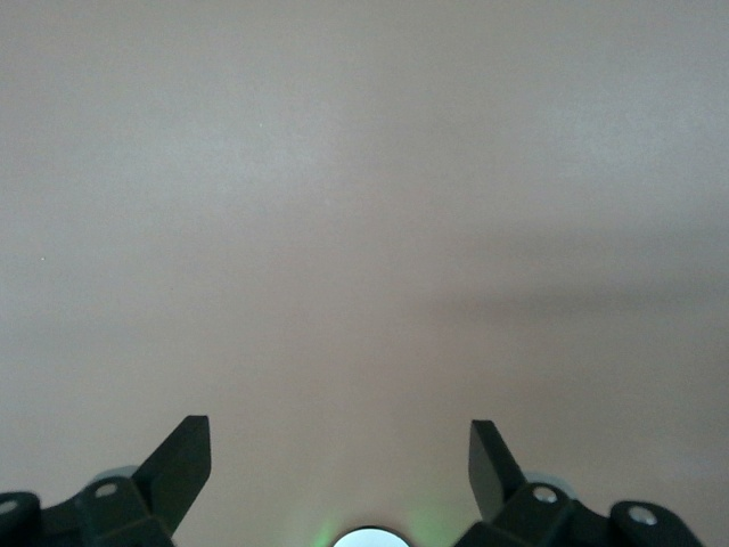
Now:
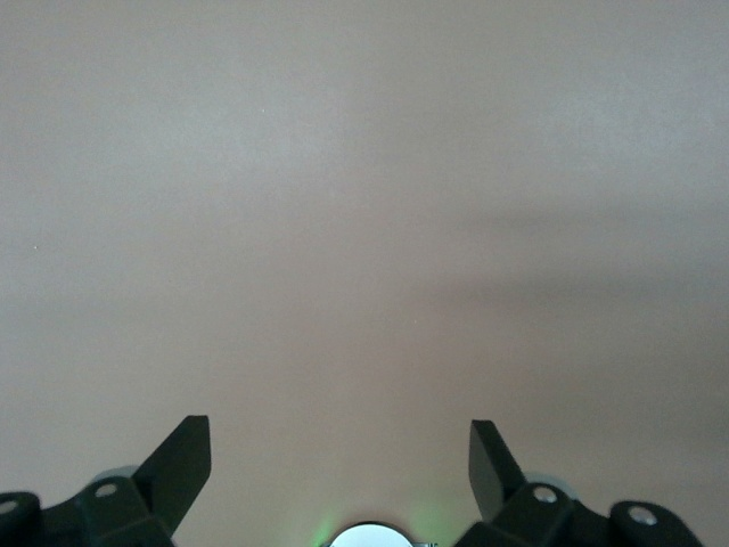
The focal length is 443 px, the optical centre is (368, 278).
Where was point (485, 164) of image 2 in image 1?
[473, 172]
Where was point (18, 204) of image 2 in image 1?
[25, 217]
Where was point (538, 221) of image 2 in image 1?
[525, 225]
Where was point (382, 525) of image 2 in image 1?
[381, 530]
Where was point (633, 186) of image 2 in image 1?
[615, 190]
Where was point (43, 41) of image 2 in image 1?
[52, 63]
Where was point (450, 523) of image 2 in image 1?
[449, 526]
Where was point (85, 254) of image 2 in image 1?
[89, 265]
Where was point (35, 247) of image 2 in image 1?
[41, 259]
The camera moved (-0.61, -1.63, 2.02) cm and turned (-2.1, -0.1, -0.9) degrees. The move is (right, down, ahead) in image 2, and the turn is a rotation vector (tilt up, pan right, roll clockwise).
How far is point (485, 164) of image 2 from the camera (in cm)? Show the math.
Same point in image 1: (473, 172)
Lens distortion: small
Corrected for the turn = (473, 172) rotated by (2.1, 0.1, 0.9) degrees = (477, 156)
Shift in x = 477 − 485 = -8 px, too small to triangulate
Depth ≈ 56.7 cm
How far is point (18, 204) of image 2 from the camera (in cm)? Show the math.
Same point in image 1: (25, 217)
Lens distortion: small
Corrected for the turn = (25, 217) rotated by (2.1, 0.1, 0.9) degrees = (25, 195)
Shift in y = 195 − 204 = -9 px, too small to triangulate
Depth ≈ 60.6 cm
